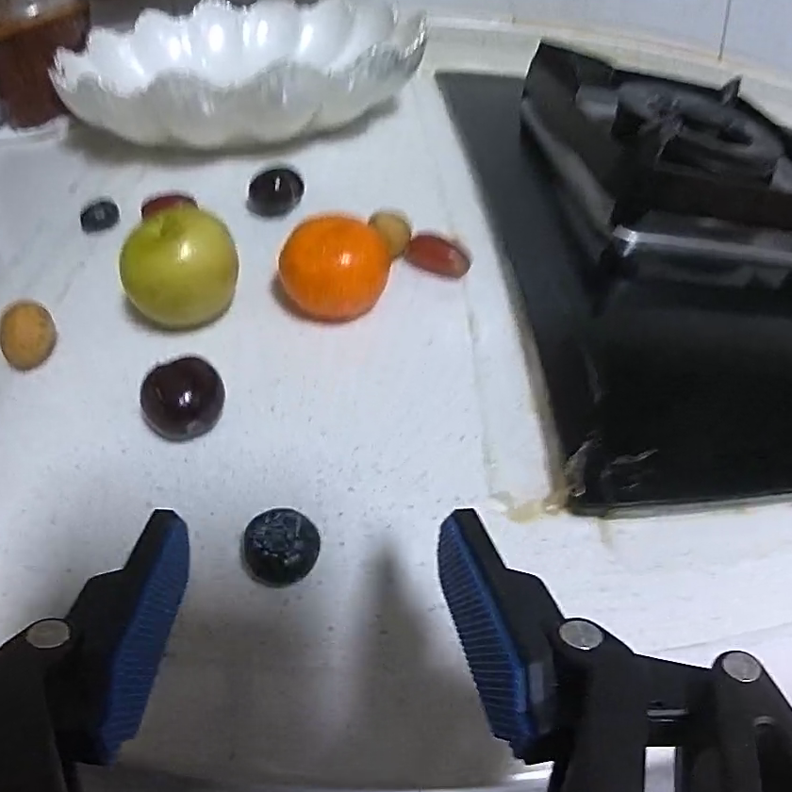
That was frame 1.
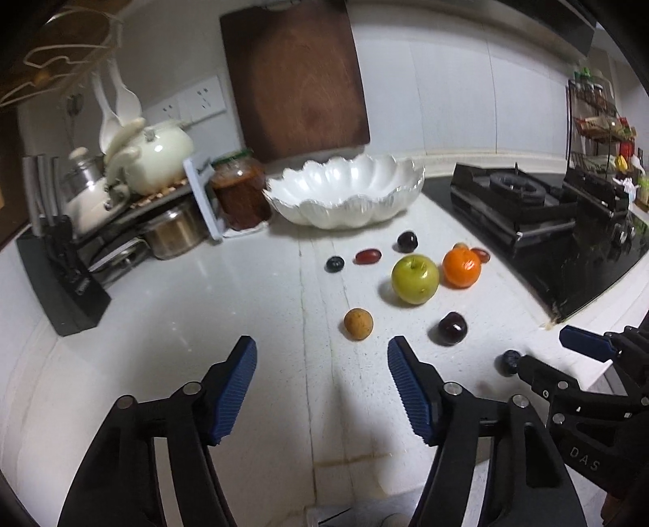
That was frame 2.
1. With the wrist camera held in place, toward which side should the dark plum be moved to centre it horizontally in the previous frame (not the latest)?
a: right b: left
a
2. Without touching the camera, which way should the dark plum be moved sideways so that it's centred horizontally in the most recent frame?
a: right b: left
b
